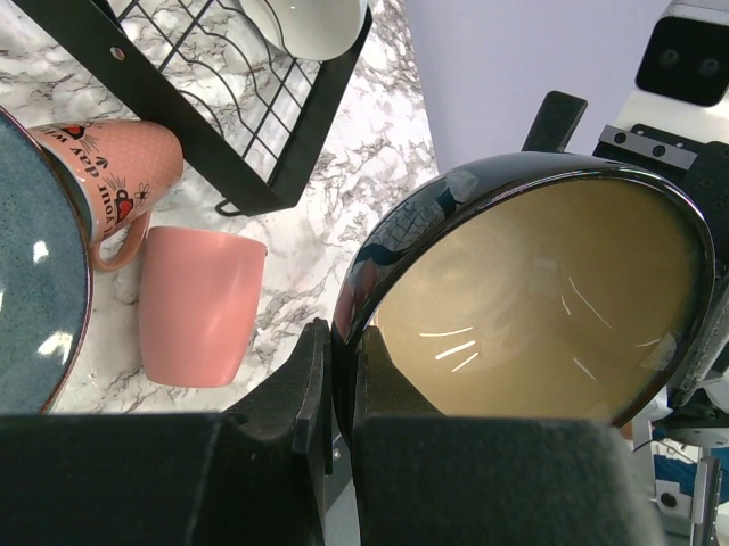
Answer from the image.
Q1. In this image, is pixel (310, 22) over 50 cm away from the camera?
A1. no

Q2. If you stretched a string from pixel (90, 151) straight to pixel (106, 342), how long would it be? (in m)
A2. 0.134 m

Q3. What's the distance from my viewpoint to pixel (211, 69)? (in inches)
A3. 14.9 in

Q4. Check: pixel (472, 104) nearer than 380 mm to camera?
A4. no

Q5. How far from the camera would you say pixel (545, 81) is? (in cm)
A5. 68.5 cm

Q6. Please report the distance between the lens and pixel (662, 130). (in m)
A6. 0.233 m

